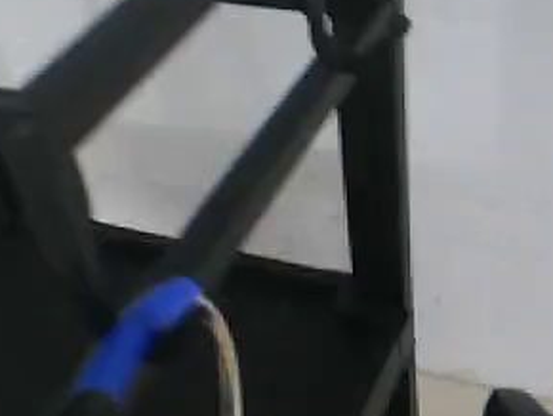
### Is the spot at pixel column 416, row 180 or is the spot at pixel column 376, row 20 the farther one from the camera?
the spot at pixel column 416, row 180

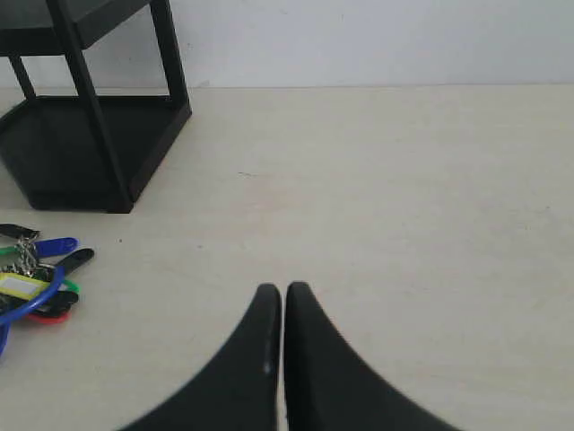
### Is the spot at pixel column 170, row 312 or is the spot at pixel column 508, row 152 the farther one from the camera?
the spot at pixel column 508, row 152

